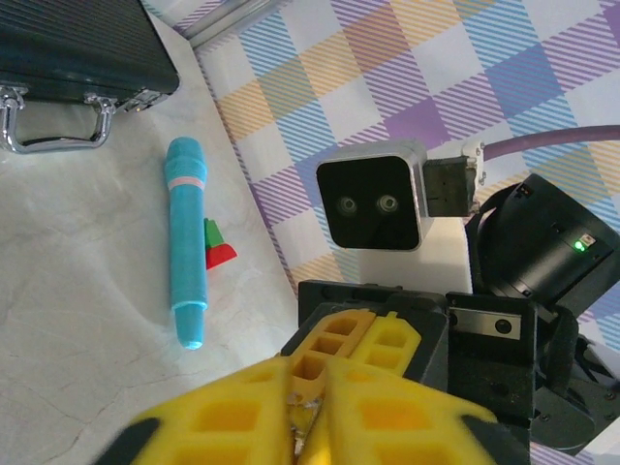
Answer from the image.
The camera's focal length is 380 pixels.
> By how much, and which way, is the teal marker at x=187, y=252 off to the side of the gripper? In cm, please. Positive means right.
-11.2
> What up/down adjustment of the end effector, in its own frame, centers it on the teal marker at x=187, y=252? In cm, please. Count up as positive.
-10.3
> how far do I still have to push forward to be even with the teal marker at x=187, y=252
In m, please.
0.251
